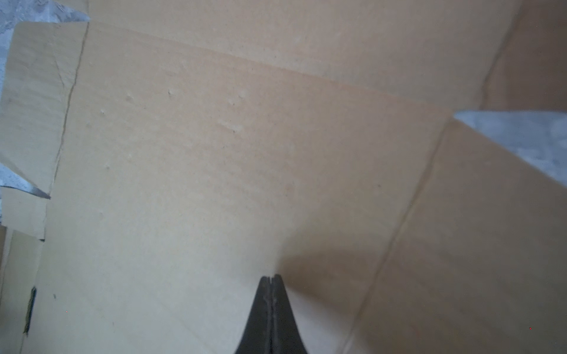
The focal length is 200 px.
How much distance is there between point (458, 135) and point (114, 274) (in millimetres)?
237

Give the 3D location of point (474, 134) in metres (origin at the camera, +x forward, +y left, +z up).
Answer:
(0.078, -0.081, 0.014)

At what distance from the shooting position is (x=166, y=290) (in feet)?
0.459

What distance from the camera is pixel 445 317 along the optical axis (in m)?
0.082

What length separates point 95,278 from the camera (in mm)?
172

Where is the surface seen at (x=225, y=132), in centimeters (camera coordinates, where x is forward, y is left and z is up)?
(12.0, 2.7, 2.3)

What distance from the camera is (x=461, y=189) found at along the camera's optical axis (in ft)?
0.261

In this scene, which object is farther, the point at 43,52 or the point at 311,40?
the point at 43,52

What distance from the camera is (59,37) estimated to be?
19.2 centimetres

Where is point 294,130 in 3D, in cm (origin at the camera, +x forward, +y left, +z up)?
(10.5, -1.3, 2.1)

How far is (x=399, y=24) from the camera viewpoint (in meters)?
0.087

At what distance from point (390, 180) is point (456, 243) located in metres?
0.033

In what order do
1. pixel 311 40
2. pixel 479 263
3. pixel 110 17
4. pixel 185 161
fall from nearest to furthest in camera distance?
1. pixel 479 263
2. pixel 311 40
3. pixel 185 161
4. pixel 110 17

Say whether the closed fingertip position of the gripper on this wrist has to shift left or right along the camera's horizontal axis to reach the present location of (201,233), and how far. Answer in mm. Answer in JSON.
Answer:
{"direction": "left", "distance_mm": 43}

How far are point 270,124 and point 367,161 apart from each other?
53 millimetres

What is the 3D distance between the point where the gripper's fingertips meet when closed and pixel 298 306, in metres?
0.025

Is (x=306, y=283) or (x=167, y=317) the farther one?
(x=167, y=317)

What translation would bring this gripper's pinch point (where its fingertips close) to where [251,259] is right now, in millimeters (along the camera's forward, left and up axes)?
(21, 10, 3)

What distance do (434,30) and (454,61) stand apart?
0.015 meters

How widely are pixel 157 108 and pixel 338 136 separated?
0.125m

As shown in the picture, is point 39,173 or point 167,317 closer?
point 167,317

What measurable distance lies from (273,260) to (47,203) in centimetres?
25.1

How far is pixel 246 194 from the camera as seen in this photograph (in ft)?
0.381

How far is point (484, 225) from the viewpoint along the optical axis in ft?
0.253

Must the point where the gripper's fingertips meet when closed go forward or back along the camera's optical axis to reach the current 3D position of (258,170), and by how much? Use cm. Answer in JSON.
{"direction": "forward", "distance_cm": 1.8}

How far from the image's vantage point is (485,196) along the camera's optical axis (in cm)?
7.7

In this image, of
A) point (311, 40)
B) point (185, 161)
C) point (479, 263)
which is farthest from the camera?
point (185, 161)
